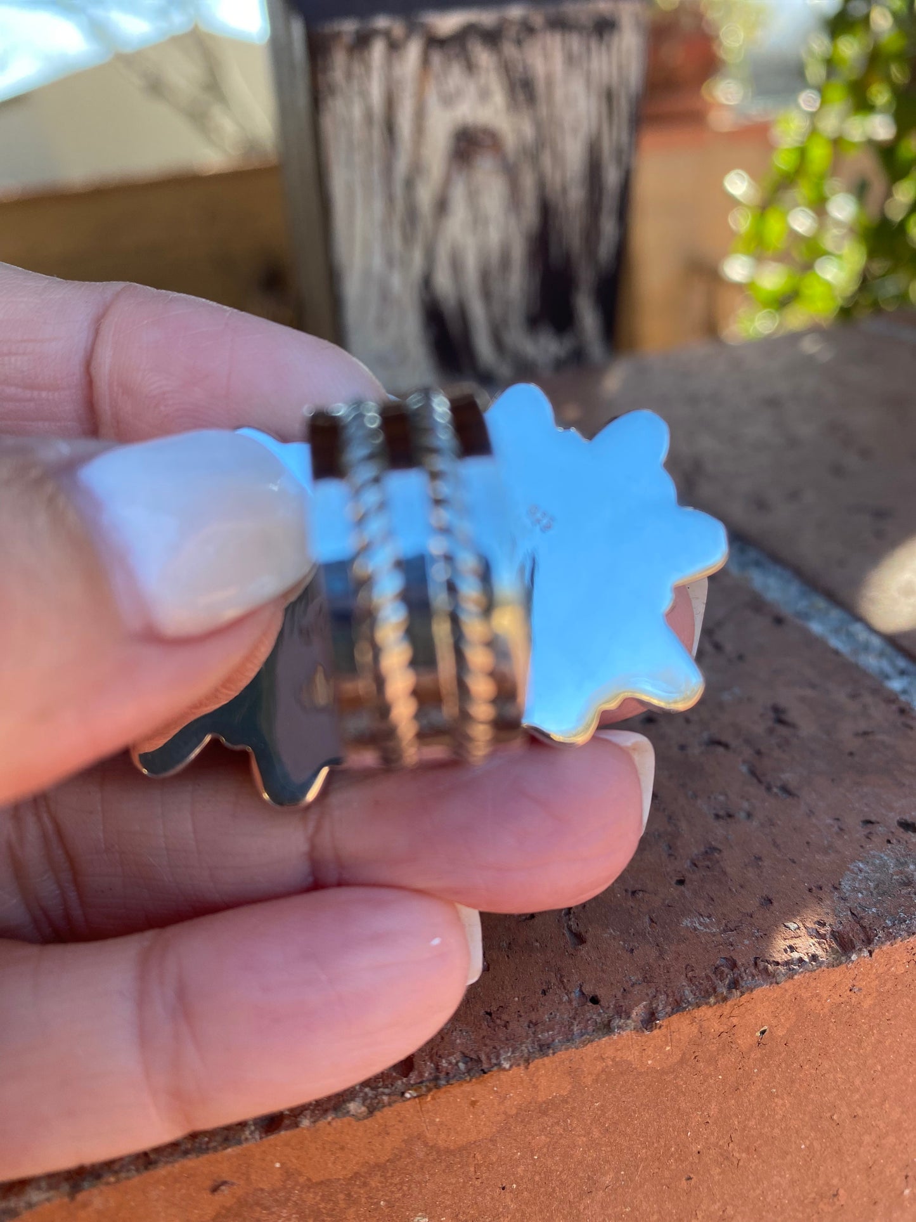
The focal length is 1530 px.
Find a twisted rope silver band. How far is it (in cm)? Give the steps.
Position in the image: (454, 585)
Endpoints: (429, 391), (477, 758)
Size in the image = sqrt((477 - 429)^2 + (758 - 391)^2) = 370 px
Actual size ≈ 2.2 cm
Distance from the camera = focal length * actual size / size in the image = 1530 * 2.2 / 370 = 9.1 cm
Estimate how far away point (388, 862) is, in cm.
10.3
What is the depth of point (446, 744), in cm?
9.4
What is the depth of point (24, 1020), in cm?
9.6
